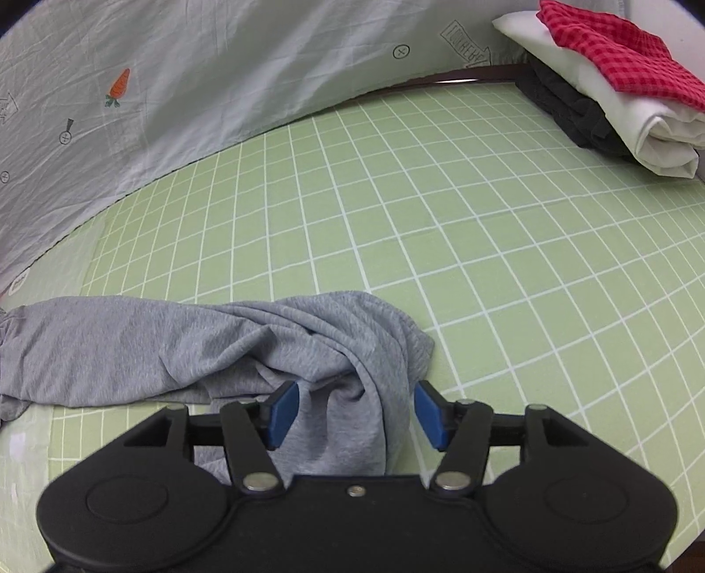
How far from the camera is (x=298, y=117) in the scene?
1.428ft

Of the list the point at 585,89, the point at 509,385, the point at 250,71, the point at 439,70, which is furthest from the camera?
the point at 439,70

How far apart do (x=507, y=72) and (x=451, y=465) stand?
644 millimetres

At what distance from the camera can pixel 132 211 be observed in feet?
1.268

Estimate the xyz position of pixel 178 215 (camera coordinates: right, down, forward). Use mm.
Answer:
(-224, -111, 349)

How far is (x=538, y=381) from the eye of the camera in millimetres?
191

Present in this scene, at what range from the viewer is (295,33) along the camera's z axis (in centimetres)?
33.5

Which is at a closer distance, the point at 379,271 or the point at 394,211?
the point at 379,271

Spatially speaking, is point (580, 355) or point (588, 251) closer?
point (580, 355)

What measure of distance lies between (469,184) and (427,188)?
4.4 centimetres

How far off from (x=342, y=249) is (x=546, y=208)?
20.3 centimetres

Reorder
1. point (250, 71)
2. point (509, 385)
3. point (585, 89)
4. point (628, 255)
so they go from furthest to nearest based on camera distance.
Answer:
point (250, 71) > point (585, 89) > point (628, 255) > point (509, 385)

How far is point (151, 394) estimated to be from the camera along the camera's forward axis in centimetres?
21.5

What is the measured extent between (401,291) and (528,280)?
0.338 feet

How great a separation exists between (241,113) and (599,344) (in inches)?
20.58

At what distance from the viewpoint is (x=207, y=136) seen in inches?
16.63

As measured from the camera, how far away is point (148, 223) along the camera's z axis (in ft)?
1.167

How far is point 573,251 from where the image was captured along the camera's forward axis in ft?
0.799

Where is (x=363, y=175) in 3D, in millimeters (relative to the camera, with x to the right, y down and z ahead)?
(3, -139, 332)

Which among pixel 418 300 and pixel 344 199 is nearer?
pixel 418 300

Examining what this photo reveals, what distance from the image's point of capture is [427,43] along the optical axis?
366 millimetres

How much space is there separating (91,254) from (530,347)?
0.531 m

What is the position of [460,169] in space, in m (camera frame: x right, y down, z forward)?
(0.107, -0.147, 0.320)
